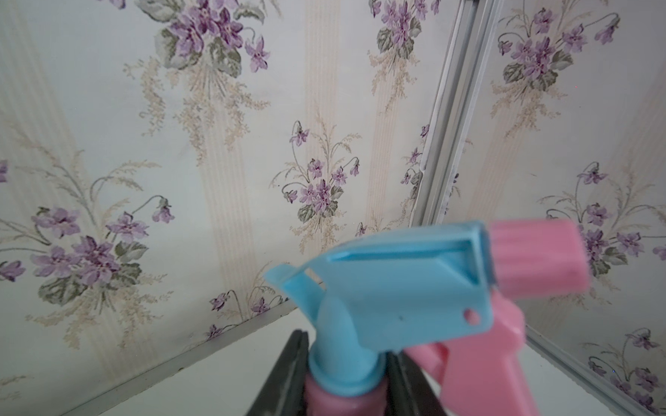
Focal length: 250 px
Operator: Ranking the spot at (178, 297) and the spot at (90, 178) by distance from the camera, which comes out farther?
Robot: the spot at (178, 297)
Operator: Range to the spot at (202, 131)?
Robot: 23 centimetres
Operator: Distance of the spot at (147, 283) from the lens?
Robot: 25 centimetres
